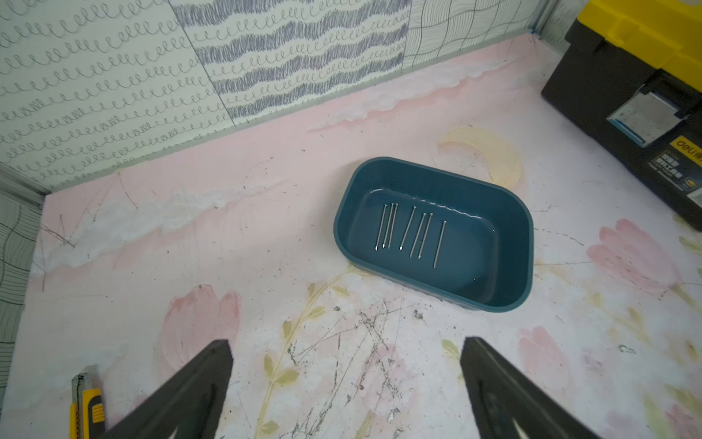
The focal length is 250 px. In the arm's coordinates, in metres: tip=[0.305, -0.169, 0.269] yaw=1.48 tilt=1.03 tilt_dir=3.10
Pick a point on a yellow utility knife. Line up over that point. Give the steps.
Yellow utility knife: at (85, 406)
Spot straight below the gripper: (364, 372)
Gap right in the picture ≈ -0.331 m
Gap up in the picture ≈ -0.031 m
Picture right, in the arm's axes = (cos(yaw), sin(yaw)) = (cos(1.48), sin(1.48)) = (0.091, 0.996)
Picture up, in the arm's axes = (-sin(yaw), cos(yaw)) = (-0.996, 0.091)
Move = gap right * picture right + gap up * picture up = -0.331 * (0.091, 0.996) + (-0.031) * (-0.996, 0.091) = (0.001, -0.332) m
Target = tip + move = (0.305, -0.169) + (0.001, -0.332) = (0.306, -0.501) m
Length of the move = sqrt(0.001^2 + (-0.332)^2) = 0.332 m
Lined up already (within 0.02 m)? 0.332 >= 0.02, so no
